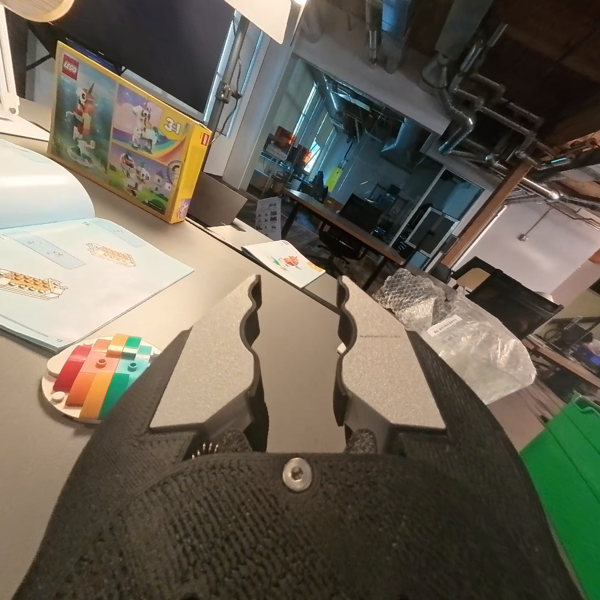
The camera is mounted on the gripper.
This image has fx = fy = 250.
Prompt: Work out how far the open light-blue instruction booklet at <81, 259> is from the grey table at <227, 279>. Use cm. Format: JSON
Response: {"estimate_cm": 15}

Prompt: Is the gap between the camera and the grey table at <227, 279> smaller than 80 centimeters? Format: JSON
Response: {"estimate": true}

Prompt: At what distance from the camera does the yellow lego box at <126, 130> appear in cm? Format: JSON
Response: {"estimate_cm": 34}

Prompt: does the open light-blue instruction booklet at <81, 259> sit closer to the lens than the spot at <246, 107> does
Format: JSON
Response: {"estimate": true}

